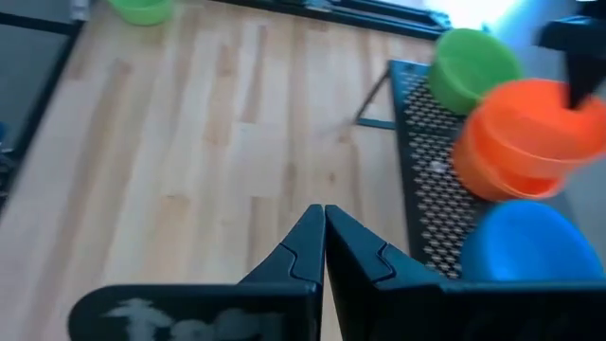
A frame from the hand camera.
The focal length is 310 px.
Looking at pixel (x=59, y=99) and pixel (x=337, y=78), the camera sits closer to pixel (x=59, y=99).
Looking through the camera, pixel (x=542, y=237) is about 0.33 meters away.
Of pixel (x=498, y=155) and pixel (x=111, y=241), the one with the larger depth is pixel (x=111, y=241).
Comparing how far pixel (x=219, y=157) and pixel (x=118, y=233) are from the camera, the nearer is pixel (x=118, y=233).
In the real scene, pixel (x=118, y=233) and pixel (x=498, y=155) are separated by 0.47 meters, point to point.
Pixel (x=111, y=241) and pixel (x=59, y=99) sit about 0.25 meters from each other.
